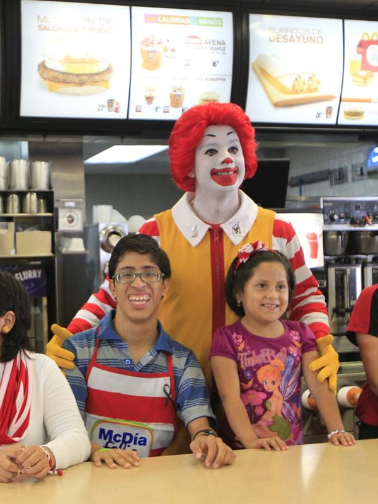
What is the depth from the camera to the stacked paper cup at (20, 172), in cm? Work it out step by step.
Edge pixels: (20, 158), (20, 190)
Actual size across the view ≈ 18.8 cm
Apparent size = 190 − 158 = 32 px
Focal length ≈ 740 px
Distance from the camera = focal length × actual size / apparent size = 740 × 18.8 / 32 = 434.8 cm
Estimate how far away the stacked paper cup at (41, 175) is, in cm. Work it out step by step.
Edge pixels: (40, 160), (40, 190)
Actual size across the view ≈ 17.5 cm
Apparent size = 190 − 160 = 30 px
Distance from the camera = focal length × actual size / apparent size = 740 × 17.5 / 30 = 431.7 cm
